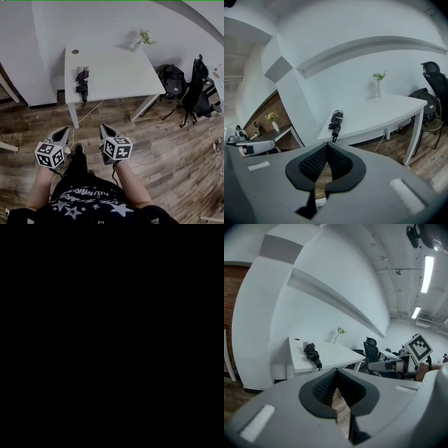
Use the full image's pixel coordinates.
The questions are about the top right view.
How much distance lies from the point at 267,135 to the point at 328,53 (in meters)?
1.869

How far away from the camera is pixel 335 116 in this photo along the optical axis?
0.479m

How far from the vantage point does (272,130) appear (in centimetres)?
118.2

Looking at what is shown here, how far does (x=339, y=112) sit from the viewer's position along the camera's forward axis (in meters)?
0.515

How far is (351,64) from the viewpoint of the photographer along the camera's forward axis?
2.469 ft

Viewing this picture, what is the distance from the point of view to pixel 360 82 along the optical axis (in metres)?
0.811

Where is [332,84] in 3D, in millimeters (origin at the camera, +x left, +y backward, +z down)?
(45, -848, -368)

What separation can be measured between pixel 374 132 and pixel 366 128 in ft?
0.211

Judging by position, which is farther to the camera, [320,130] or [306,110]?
[320,130]

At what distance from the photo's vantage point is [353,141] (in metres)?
1.078

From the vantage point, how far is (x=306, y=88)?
82.6cm

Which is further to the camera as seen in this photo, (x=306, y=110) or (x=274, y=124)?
(x=274, y=124)

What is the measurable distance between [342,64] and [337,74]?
0.492ft

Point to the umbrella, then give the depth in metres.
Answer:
(336, 123), 0.400 metres

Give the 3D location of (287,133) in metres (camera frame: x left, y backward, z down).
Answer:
(1.097, -1.223, 0.517)

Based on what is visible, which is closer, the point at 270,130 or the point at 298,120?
the point at 298,120

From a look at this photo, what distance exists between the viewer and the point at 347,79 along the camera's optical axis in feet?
2.665

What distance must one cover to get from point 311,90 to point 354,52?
31.46 inches
